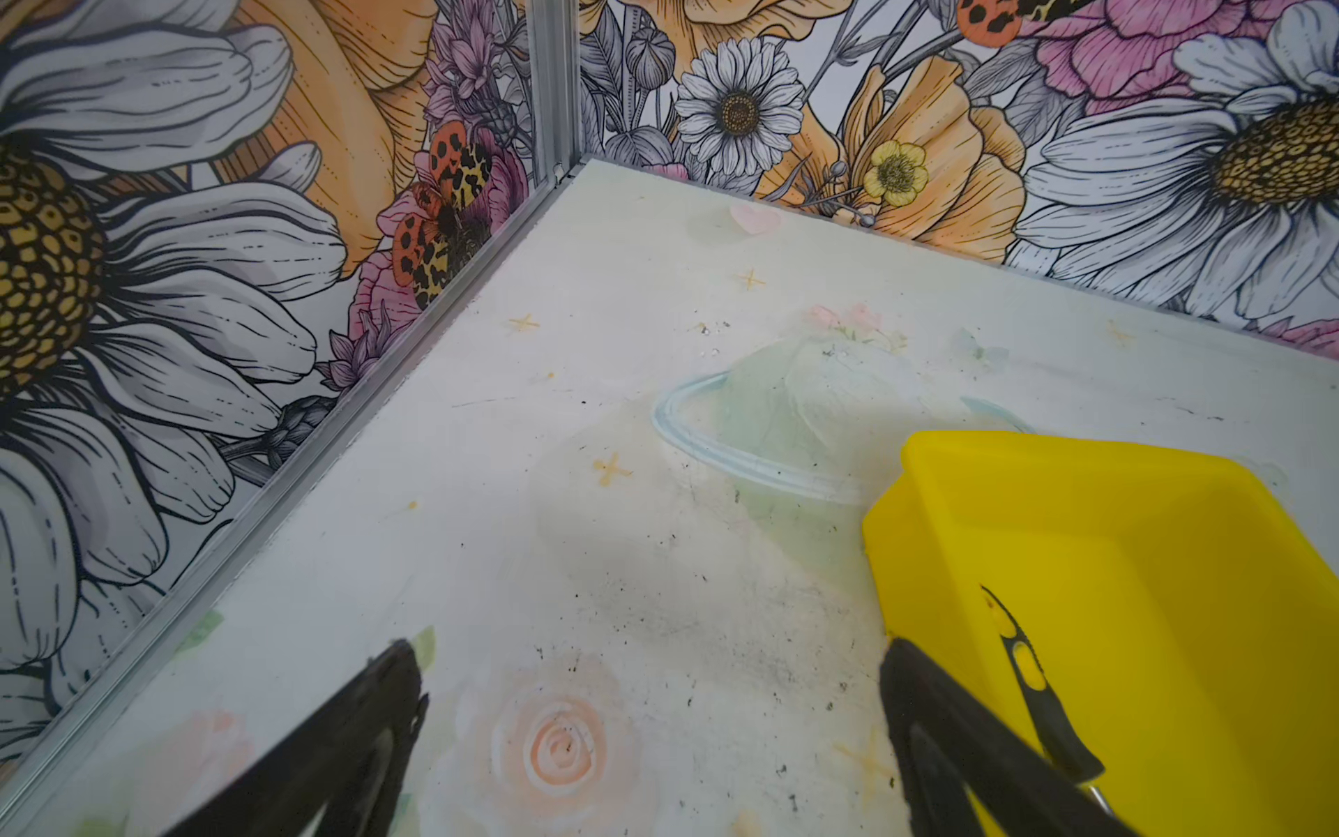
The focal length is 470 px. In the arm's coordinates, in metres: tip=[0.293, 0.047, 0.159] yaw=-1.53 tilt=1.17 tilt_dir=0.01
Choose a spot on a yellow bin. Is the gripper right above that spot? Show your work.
Yellow bin: pixel (1169, 594)
Spot straight below the gripper: (622, 761)
Error right in the picture ≈ 0.293 m
Error up in the picture ≈ 0.066 m
Picture right, in the arm's axes = (cos(yaw), sin(yaw)) = (cos(-1.53), sin(-1.53)) = (0.041, -0.999)
Picture up, in the arm's axes = (-sin(yaw), cos(yaw)) = (0.999, 0.041)
Move = error right × picture right + error up × picture up = 0.293 × (0.041, -0.999) + 0.066 × (0.999, 0.041) = (0.078, -0.290) m
New position = tip + move = (0.293, 0.047) + (0.078, -0.290) = (0.371, -0.243) m
Length of the move = √(0.078² + (-0.290)²) = 0.300 m
Lined up (within 0.02 m)? 0.300 ≥ 0.02, so no
